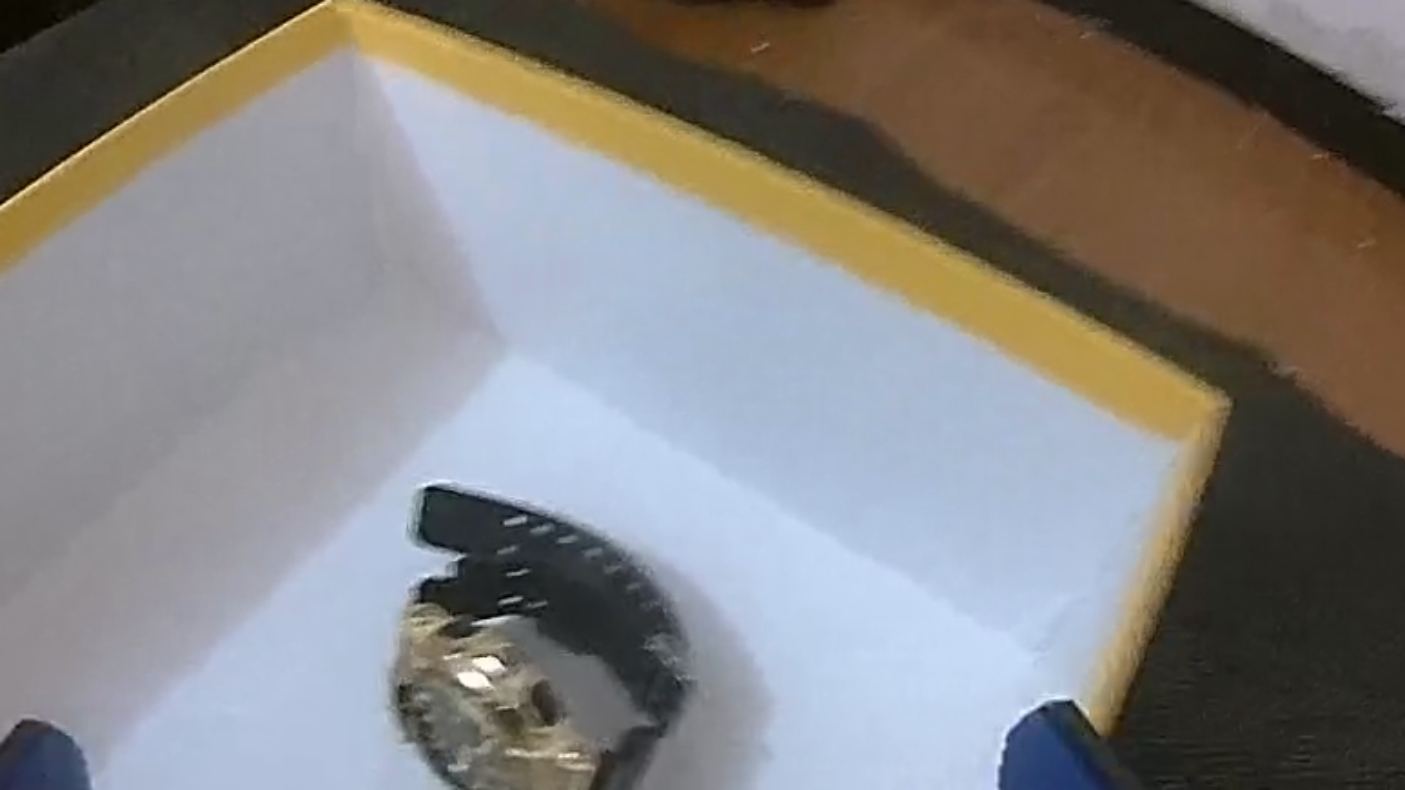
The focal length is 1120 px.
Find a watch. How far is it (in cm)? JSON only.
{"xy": [529, 582], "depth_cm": 26.1}
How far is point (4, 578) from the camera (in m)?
0.276
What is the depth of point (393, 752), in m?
0.258
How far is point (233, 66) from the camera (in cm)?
26.3
